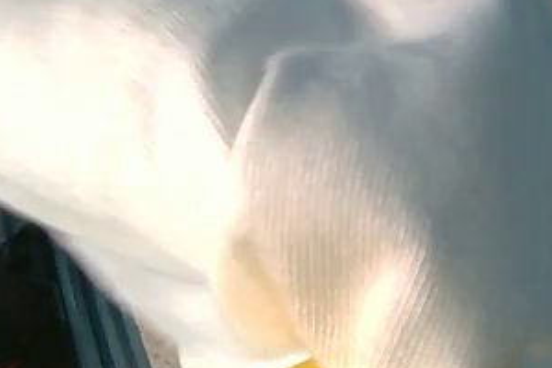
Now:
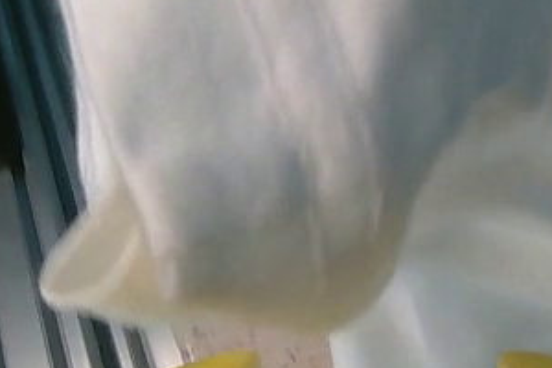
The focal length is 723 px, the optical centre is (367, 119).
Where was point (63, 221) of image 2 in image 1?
out of view
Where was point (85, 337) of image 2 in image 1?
out of view
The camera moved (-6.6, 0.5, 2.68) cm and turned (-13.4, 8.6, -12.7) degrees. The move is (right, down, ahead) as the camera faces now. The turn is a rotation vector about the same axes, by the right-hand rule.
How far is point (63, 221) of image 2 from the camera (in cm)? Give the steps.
Same point in image 1: out of view, so can't triangulate
Estimated depth ≈ 37.1 cm
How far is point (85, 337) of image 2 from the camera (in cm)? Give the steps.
Same point in image 1: out of view, so can't triangulate
Estimated depth ≈ 33.4 cm
